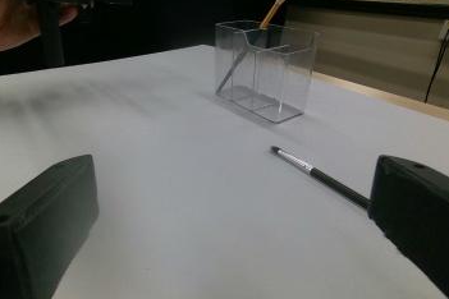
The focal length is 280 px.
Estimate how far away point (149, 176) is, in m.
0.257
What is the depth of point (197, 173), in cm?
26.1
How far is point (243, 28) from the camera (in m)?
0.395
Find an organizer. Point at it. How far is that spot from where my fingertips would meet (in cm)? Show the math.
Where the fingertips would meet: at (228, 161), depth ≈ 11.2 cm
Organizer: at (264, 56), depth ≈ 31.8 cm
Ahead = object depth − fingertip depth = 31.8 − 11.2 = 20.6 cm
Right of the fingertips ≈ 5.7 cm
Down from the fingertips ≈ -10.8 cm
Straight-line distance = √(ahead² + right² + down²) = √(20.6² + 5.7² + (-10.8)²) = 23.9 cm
